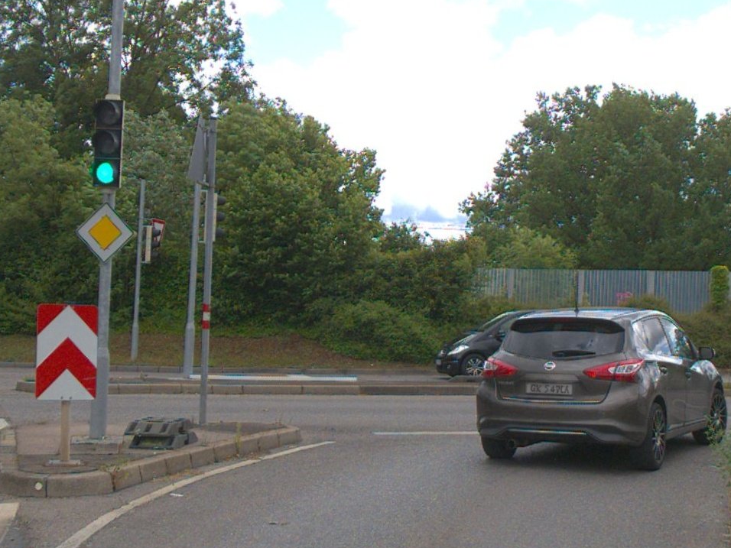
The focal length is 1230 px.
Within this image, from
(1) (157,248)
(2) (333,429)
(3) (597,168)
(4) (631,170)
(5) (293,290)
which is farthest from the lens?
(3) (597,168)

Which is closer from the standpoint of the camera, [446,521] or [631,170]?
[446,521]

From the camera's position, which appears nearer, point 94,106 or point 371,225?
point 371,225

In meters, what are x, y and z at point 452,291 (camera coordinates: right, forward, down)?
(2.27, 32.23, 0.43)

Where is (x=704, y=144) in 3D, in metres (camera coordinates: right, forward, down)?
(15.47, 56.68, -5.61)

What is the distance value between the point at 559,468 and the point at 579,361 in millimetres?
1056

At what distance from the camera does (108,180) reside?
3276 centimetres

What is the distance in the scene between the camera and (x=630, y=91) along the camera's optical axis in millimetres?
72846

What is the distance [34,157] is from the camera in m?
32.4

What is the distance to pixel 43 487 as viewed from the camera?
31.1ft

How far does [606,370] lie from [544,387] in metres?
0.60

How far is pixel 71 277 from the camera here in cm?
3253

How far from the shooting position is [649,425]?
37.6ft

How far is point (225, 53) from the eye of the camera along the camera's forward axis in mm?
42645

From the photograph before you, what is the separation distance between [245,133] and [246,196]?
182cm

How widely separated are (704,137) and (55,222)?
113ft

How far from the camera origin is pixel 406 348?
3147cm

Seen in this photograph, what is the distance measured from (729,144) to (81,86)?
29.9 metres

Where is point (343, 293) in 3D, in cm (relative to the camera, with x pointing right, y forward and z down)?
(-58, 3250, 49)

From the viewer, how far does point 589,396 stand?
11417 mm

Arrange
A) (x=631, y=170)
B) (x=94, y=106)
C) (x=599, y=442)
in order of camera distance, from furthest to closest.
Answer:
(x=631, y=170), (x=94, y=106), (x=599, y=442)

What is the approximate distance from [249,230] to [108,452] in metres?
21.8

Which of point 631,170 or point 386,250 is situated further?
point 631,170
